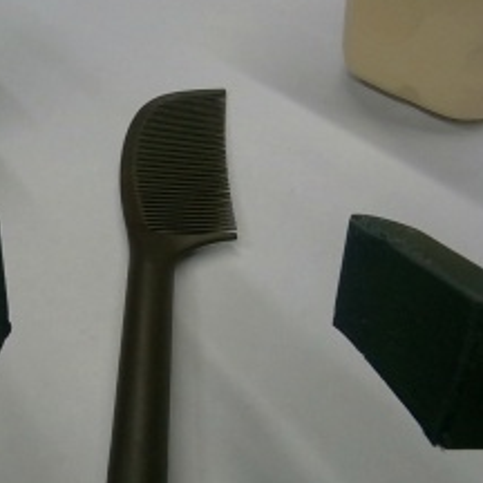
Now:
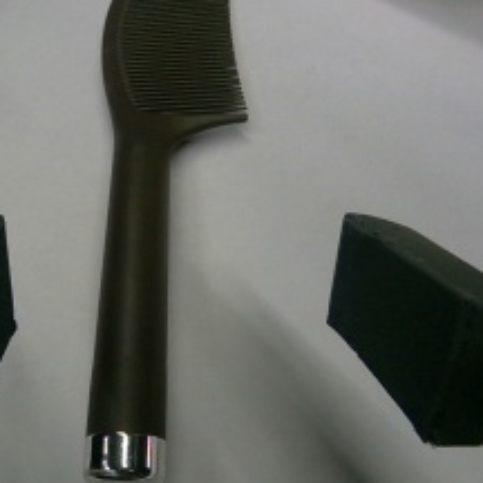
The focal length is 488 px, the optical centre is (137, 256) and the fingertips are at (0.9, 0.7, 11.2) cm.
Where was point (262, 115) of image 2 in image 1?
[251, 232]
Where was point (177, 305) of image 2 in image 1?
[179, 396]
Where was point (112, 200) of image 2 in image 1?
[127, 307]
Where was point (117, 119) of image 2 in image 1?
[131, 235]
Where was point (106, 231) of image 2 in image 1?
[121, 334]
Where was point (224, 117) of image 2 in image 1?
[219, 235]
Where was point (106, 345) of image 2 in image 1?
[120, 432]
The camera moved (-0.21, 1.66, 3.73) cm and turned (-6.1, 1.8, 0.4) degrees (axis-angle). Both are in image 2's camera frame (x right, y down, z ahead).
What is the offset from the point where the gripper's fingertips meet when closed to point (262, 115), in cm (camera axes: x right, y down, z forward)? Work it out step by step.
Match in image 1: (251, 232)
Lens distortion: small
Corrected for the turn = (251, 232) rotated by (6.1, -1.8, -0.4) degrees = (236, 179)
Parallax in y = 179 - 115 = 64 px
Pixels from centre = 179 - 256 = -77 px
Depth = (focal length * move down - pixels from centre * move ahead) / parallax = (488 * 1.66 - (-77) * 3.73) / 64 = (810.08 - (-287.21)) / 64 = 1097.29 / 64 = 17.1 cm
Right of the camera = (x - centre x) * depth / focal length = (262 - 137) * 17.1 / 488 = 4.4 cm
Down from the camera = (y - centre y) * depth / focal length = (115 - 256) * 17.1 / 488 = -4.9 cm
Offset = (right, down, depth) - fingertips = (4.4, -4.9, 17.1) - (0.9, 0.7, 11.2) = (3.5, -5.6, 5.9) cm
Between the fingers? no
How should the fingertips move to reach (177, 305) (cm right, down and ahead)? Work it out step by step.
Match in image 1: (179, 396)
Lens distortion: small
Corrected for the turn = (179, 396) rotated by (6.1, -1.8, -0.4) degrees = (164, 341)
Parallax in y = 341 - 305 = 36 px
Pixels from centre = 341 - 256 = 85 px
Depth = (focal length * move down - pixels from centre * move ahead) / parallax = (488 * 1.66 - 85 * 3.73) / 36 = (810.08 - 317.05) / 36 = 493.03 / 36 = 13.7 cm
Right of the camera = (x - centre x) * depth / focal length = (177 - 137) * 13.7 / 488 = 1.1 cm
Down from the camera = (y - centre y) * depth / focal length = (305 - 256) * 13.7 / 488 = 1.4 cm
Offset = (right, down, depth) - fingertips = (1.1, 1.4, 13.7) - (0.9, 0.7, 11.2) = (0.2, 0.7, 2.5) cm
Between the fingers? no
